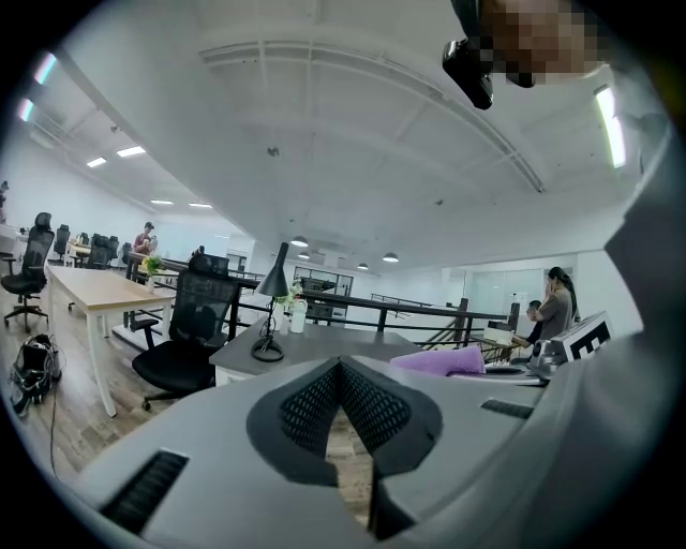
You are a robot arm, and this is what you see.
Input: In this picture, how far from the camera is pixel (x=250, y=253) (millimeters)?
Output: 5247 millimeters.
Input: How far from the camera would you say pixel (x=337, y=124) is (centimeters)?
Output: 197.7 centimeters.
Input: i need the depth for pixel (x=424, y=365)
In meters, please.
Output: 0.167 meters.
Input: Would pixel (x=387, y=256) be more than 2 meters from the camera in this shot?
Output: Yes.
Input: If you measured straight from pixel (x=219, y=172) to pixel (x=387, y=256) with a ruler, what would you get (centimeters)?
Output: 480.9 centimeters.
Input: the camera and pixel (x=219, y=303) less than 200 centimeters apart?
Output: Yes.
